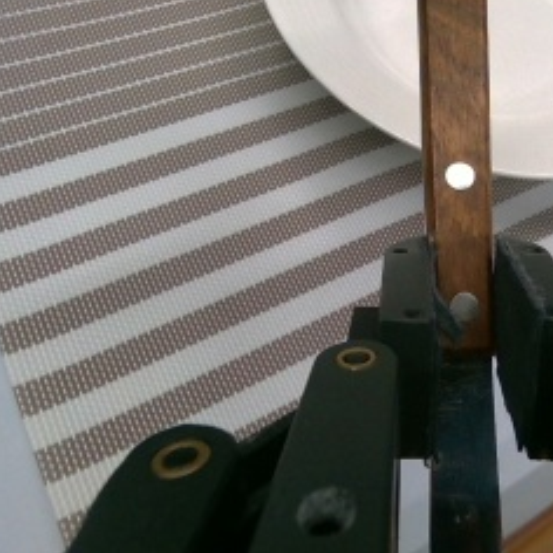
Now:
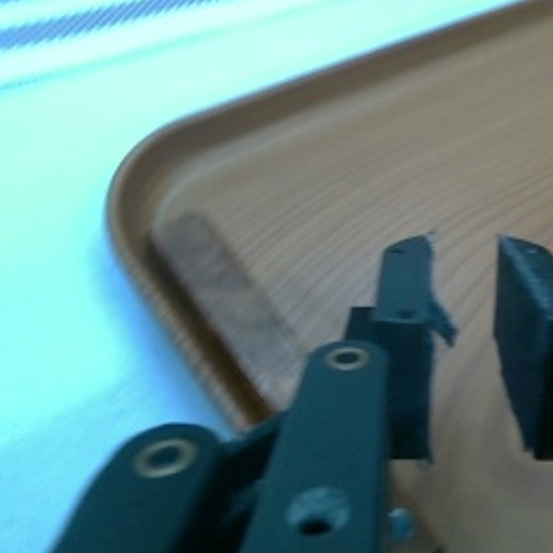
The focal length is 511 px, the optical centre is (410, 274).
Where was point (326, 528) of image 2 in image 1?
on the gripper
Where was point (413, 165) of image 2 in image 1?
out of view
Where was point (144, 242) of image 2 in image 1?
out of view
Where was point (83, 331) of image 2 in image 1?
out of view
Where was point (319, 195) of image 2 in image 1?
out of view
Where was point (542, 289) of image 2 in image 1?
on the gripper
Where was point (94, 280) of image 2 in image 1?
out of view
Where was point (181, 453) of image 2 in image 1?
on the gripper
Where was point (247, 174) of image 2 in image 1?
out of view
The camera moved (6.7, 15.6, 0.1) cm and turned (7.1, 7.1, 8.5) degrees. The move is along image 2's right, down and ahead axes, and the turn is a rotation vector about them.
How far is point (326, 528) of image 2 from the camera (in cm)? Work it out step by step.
Match in image 1: it moves with the camera, so can't triangulate
Depth ~ 4.7 cm
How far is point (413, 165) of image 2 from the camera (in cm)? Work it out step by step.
Match in image 1: out of view, so can't triangulate
Depth ~ 16.6 cm
